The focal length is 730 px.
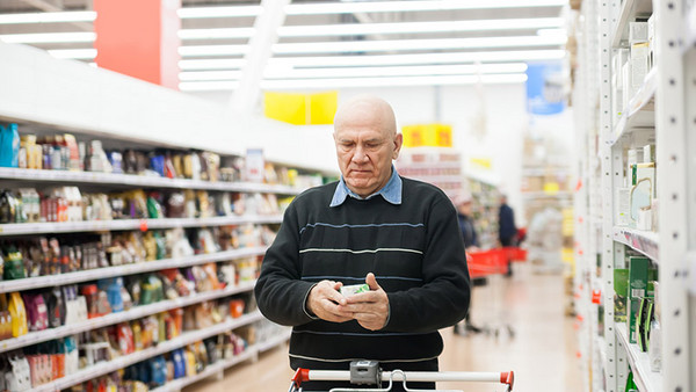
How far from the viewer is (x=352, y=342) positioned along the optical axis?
2.32m

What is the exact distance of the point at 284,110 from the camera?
10.5 metres

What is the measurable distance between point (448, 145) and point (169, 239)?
24.8 ft

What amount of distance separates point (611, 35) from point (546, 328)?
724cm

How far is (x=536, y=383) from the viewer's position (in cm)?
656

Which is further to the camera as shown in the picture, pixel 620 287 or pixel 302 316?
pixel 620 287

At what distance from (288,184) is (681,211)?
770 cm

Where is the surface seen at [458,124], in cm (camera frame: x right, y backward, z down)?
(339, -2236, -218)

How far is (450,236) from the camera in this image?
2299 millimetres

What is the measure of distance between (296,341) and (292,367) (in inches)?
3.9

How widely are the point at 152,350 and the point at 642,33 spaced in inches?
175

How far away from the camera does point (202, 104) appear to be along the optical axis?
21.9 ft

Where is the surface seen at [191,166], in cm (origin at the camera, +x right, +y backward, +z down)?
(-137, -642, -26)

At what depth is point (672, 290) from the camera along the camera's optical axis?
56.2 inches

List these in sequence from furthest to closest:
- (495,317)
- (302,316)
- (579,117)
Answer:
(495,317) → (579,117) → (302,316)

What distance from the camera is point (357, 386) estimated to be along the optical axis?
7.81 ft

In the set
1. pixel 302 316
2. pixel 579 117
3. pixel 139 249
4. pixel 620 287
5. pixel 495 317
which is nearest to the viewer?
pixel 302 316

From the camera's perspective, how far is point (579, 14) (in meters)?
6.56

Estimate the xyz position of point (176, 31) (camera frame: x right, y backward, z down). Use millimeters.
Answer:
(-1520, -6496, -1458)

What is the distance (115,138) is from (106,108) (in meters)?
0.54

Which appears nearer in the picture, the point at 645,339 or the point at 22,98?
the point at 645,339

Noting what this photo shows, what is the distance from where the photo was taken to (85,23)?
1230 cm

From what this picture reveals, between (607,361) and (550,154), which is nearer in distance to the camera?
(607,361)
